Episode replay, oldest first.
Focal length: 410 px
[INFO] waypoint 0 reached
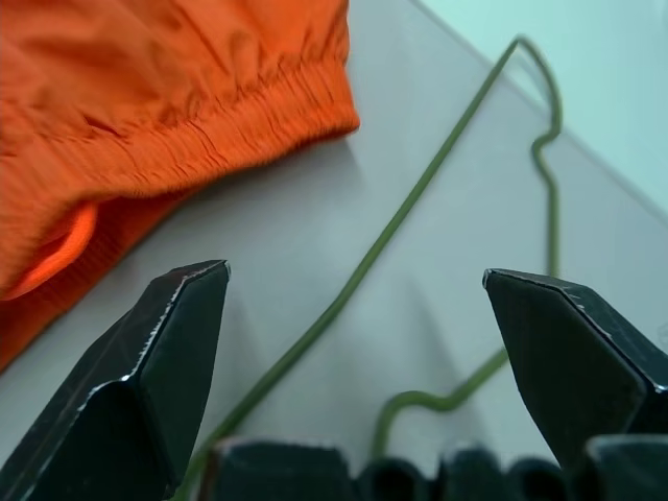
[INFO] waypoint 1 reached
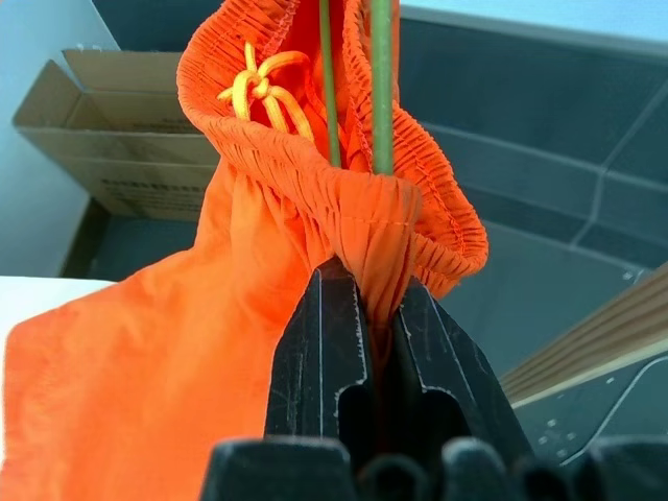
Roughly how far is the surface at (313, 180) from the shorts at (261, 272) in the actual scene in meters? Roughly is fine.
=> 0.06
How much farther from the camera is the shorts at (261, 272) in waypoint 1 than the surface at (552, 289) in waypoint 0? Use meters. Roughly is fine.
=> 0.06
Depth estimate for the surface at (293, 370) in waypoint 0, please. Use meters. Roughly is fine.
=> 0.13
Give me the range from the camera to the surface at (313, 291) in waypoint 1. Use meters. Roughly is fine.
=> 0.07
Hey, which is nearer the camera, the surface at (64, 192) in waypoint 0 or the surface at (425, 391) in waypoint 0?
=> surface at (64, 192) in waypoint 0
